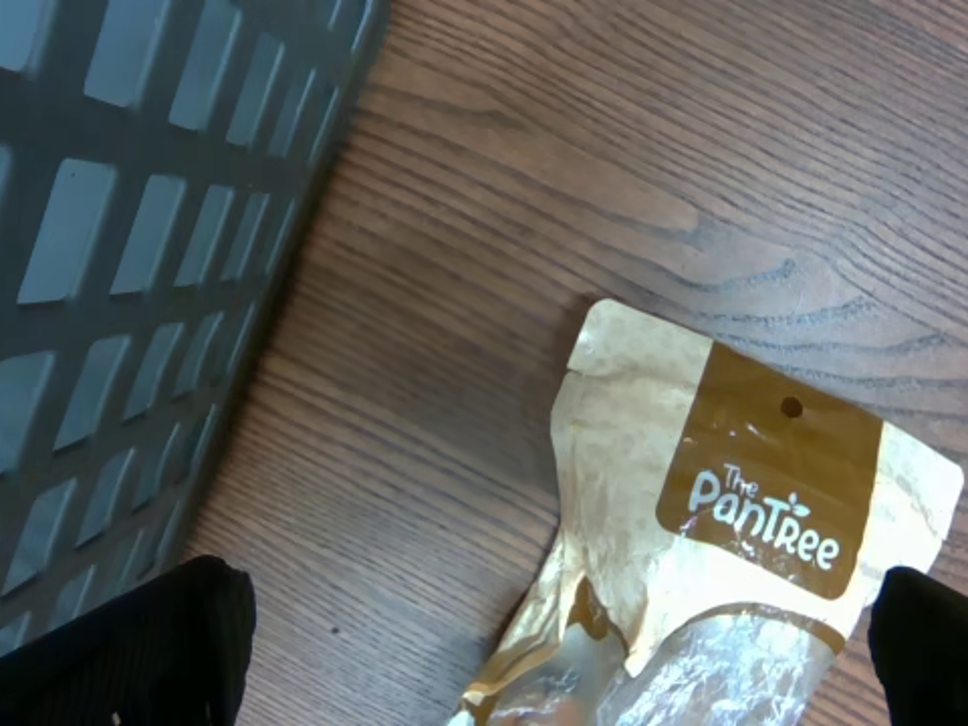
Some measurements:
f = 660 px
### If this picture were projected onto a screen, which side would the brown Pantree pouch at <751, 495> be on for the audience in front: left or right?
[a] right [b] left
a

### The grey plastic basket at <124, 122> would end up on which side, left or right, if the picture were turned through 180°?
[a] right [b] left
a

